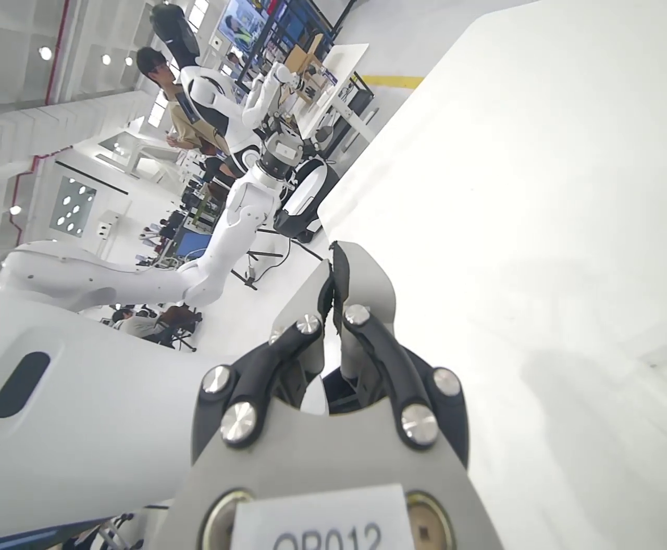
Q1. Tell me the distance from the camera to point <492, 479>.
A1. roughly 8.5 inches

Q2. What's the straight distance from point <77, 39> over to point <101, 441>?
A2. roughly 240.2 inches

Q3. What distance is there between point <262, 282> and point <492, 479>?
A3. roughly 103.7 inches

Q4. What's the z-distance of point <70, 184> from the camera?
A4. roughly 166.8 inches

Q5. If I drew a straight line from point <251, 227> to point <333, 446>, how long would it be?
A5. roughly 20.9 inches

Q6. Between point <77, 39> and point <262, 282>, what's closest to the camera?
A6. point <262, 282>

Q7. For point <251, 227> and point <101, 441>, how much farther from the camera is the first?
A7. roughly 10.5 inches

